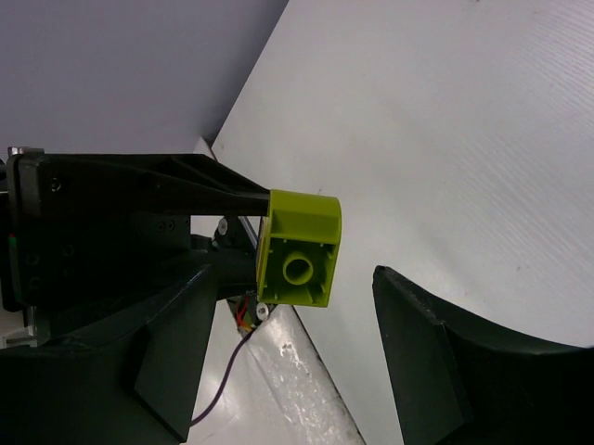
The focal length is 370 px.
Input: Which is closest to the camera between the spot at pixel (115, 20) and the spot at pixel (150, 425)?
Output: the spot at pixel (150, 425)
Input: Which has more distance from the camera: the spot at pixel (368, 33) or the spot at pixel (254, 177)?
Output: the spot at pixel (254, 177)
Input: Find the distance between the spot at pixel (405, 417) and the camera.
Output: around 0.106 meters
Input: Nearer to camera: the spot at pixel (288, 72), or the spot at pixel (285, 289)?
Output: the spot at pixel (285, 289)
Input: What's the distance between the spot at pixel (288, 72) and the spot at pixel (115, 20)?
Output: around 0.259 meters
